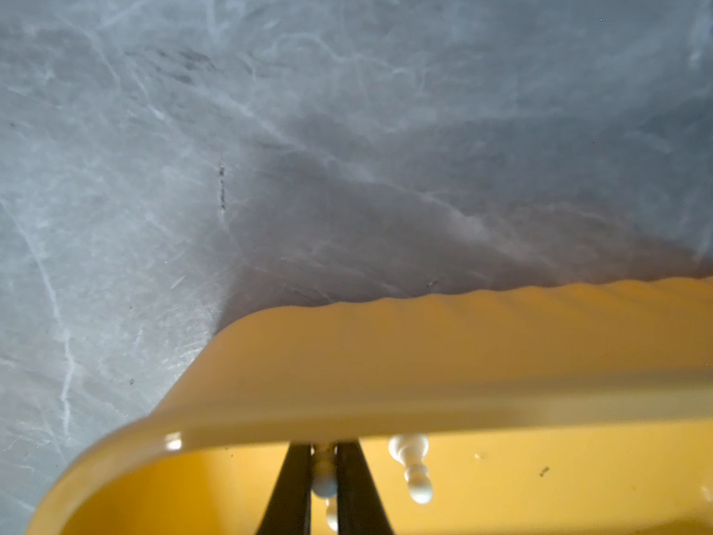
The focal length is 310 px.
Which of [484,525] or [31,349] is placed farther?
[484,525]

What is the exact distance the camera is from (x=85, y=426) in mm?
122

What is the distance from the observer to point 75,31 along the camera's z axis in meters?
0.080

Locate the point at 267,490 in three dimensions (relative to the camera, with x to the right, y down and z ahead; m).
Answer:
(-0.039, 0.091, 0.135)

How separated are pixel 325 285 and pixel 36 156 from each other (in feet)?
0.333

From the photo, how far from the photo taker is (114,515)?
0.237ft

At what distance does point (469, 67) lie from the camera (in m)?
0.094

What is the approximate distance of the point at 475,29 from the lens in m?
0.091

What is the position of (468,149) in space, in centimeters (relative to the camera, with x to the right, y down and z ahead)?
(3.4, -3.5, 10.1)

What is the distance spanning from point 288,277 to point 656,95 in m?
0.124

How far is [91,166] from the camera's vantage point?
9.2 centimetres

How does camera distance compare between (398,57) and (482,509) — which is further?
(482,509)

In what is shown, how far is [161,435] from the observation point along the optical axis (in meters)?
0.047

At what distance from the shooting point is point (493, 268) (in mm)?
115

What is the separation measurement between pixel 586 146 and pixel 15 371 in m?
0.219

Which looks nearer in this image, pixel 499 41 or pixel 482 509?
pixel 499 41

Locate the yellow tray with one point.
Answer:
(467,360)

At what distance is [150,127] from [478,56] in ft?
0.329
